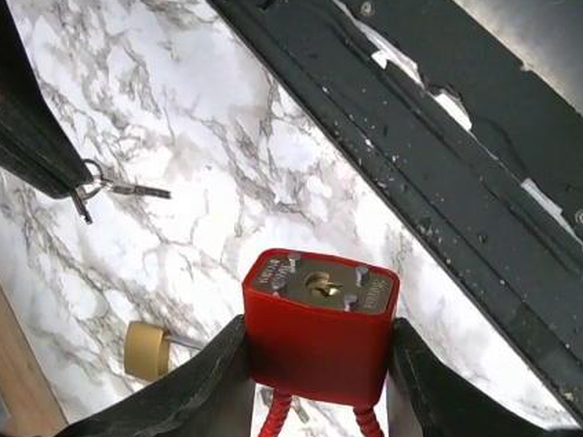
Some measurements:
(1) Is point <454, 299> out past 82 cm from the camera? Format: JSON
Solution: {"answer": false}
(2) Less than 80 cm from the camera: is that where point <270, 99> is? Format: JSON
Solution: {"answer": true}
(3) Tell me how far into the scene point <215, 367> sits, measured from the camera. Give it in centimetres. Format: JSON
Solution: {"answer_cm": 10.4}
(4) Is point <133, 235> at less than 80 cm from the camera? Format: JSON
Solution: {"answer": true}
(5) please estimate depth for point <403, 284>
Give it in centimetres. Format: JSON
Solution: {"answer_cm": 43.7}
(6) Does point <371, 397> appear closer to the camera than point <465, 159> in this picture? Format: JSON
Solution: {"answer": true}
